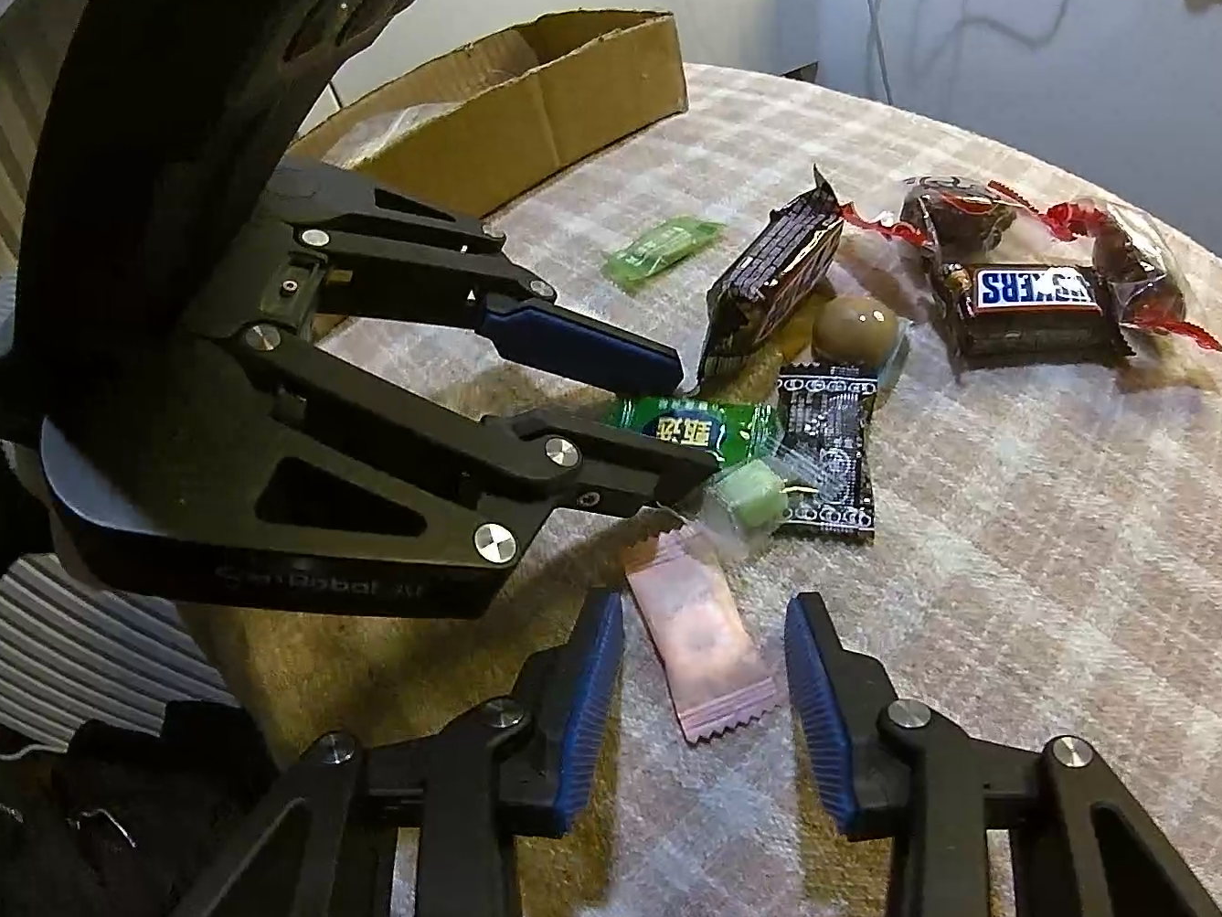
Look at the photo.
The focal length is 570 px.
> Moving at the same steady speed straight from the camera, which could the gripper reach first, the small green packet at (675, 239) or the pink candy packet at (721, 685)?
the pink candy packet
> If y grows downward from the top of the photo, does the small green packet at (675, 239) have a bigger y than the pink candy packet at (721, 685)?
no
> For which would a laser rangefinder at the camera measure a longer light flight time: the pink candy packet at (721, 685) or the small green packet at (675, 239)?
the small green packet
